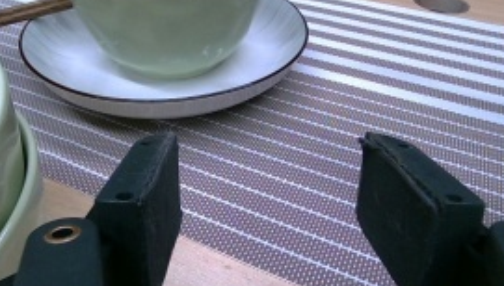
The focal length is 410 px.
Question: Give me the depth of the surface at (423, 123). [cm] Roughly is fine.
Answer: 24cm.

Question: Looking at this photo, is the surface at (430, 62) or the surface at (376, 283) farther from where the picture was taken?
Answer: That would be the surface at (430, 62).

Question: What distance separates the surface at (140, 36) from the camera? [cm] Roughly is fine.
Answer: The camera is 21cm from the surface at (140, 36).

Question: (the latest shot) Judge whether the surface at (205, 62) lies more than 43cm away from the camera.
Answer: No

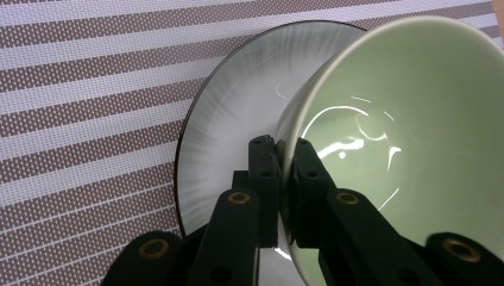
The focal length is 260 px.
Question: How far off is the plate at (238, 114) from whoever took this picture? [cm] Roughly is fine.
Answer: Around 18cm.

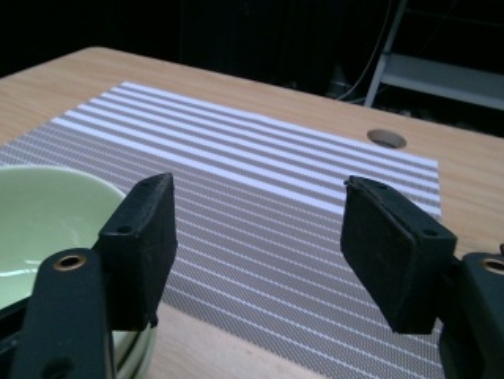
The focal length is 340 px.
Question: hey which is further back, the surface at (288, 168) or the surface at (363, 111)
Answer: I'd go with the surface at (363, 111).

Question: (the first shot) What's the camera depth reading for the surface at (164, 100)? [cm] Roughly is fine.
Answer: Approximately 20cm.

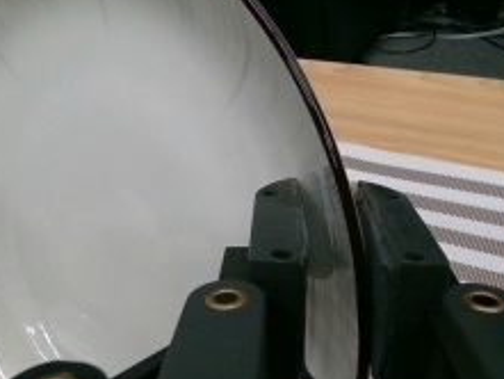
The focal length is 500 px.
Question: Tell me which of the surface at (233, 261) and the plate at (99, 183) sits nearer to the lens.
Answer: The surface at (233, 261) is nearer.

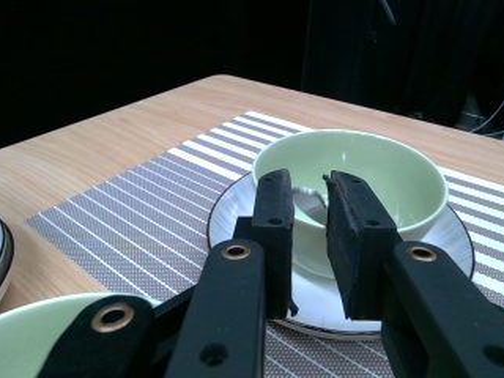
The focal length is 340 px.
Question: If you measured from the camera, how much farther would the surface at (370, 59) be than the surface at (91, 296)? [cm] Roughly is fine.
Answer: By about 132cm.

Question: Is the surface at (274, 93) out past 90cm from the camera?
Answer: No

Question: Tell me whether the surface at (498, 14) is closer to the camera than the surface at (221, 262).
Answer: No

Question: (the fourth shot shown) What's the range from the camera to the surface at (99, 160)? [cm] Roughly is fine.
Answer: It's 16cm away.

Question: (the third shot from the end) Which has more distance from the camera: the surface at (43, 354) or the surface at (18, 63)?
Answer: My answer is the surface at (18, 63).

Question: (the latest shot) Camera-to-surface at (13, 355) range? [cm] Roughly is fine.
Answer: Around 13cm.

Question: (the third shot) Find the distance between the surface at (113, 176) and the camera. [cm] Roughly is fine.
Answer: That's 33cm.

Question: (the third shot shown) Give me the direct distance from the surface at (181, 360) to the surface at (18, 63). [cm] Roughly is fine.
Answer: Somewhere around 127cm.

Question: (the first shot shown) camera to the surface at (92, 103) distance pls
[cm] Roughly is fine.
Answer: Estimated at 20cm.

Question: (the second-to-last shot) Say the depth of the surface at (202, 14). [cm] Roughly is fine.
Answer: Around 12cm.

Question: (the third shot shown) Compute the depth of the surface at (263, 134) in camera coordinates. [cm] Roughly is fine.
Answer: Maybe 43cm.

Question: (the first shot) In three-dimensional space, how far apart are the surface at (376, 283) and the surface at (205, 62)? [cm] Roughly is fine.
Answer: It comes to 15cm.

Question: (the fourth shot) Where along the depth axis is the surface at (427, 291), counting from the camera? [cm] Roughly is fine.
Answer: It's about 7cm away.

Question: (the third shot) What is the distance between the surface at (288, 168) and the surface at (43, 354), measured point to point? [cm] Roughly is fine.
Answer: It's about 34cm.

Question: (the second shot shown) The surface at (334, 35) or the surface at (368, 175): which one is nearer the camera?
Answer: That's the surface at (368, 175).

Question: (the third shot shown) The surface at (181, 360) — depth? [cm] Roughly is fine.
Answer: The camera is 20cm from the surface at (181, 360).

